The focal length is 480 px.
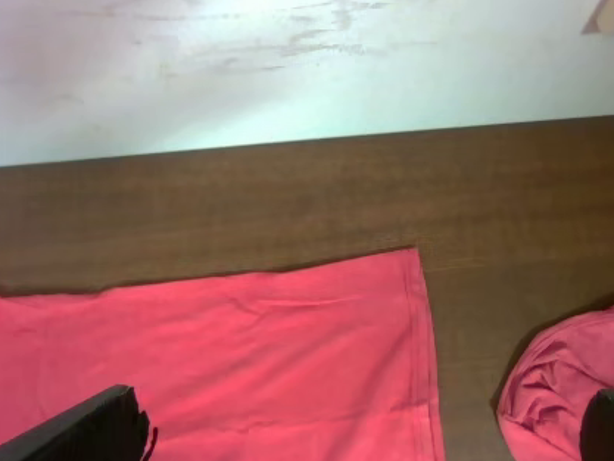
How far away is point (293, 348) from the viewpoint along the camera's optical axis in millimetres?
421

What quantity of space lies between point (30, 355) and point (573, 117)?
1.854 feet

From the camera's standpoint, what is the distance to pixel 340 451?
38.9 centimetres

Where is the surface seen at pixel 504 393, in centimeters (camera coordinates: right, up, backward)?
(16.6, -13.8, -38.3)

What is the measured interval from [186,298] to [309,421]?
15.6cm

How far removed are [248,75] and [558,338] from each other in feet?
1.126

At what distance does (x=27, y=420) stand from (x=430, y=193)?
407mm

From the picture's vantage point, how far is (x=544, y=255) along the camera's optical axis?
1.390 ft

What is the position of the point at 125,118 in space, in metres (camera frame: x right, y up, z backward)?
(-0.158, 0.099, -0.443)

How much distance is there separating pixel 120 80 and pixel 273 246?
0.186 metres

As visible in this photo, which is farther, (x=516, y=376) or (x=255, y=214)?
(x=255, y=214)

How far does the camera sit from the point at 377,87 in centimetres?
41.4

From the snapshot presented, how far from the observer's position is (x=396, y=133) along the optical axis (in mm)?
482

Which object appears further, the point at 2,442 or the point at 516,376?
the point at 2,442

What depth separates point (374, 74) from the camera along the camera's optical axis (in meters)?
0.396

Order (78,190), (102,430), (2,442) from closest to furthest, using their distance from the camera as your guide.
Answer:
(102,430) < (2,442) < (78,190)

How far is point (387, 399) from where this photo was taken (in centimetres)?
39.7

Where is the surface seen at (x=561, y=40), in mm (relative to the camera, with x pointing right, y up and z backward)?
(205, 153, -363)

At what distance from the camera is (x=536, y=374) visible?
15.03 inches

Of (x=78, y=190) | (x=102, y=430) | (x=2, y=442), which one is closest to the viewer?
(x=102, y=430)

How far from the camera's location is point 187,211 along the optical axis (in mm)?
477

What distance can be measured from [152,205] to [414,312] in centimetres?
27.1

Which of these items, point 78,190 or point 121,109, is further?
point 78,190
